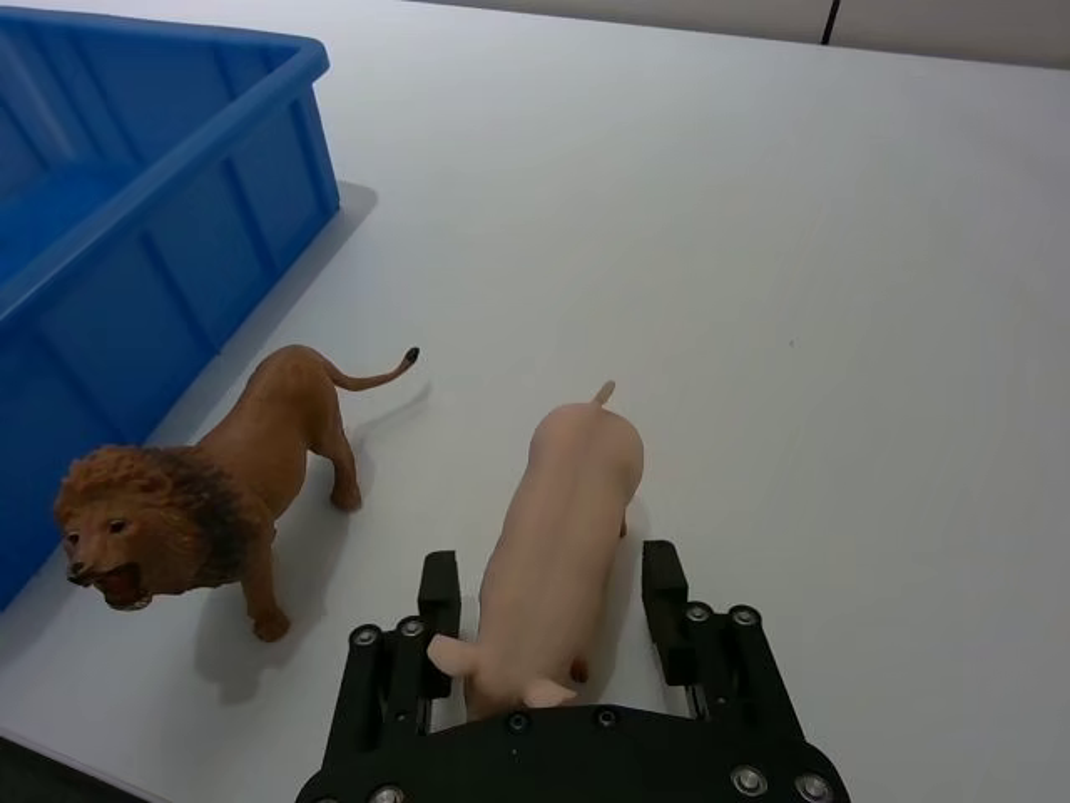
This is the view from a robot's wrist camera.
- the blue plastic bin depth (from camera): 0.203m
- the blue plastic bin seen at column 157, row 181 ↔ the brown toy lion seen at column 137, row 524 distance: 0.124m
